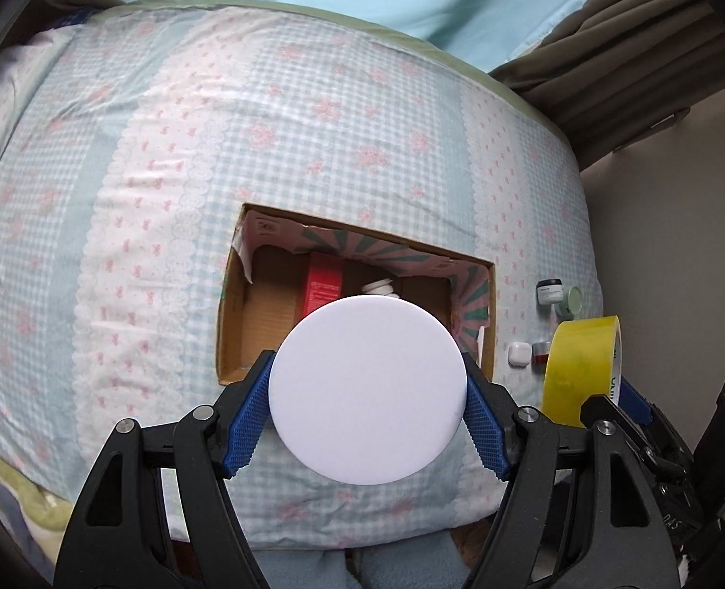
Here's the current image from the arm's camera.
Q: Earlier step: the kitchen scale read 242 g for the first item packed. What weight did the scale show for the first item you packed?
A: 242 g
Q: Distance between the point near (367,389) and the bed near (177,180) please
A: about 0.384 metres
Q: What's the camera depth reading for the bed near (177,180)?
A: about 0.315 metres
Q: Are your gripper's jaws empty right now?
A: No, they are holding something.
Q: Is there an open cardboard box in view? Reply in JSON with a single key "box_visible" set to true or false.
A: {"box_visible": true}
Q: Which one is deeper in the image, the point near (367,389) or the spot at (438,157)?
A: the spot at (438,157)
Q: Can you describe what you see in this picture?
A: A gripper with blue pads holds a round white object over an open cardboard box on a patterned bedspread, with a yellow roll-shaped object and some small containers off to the right.
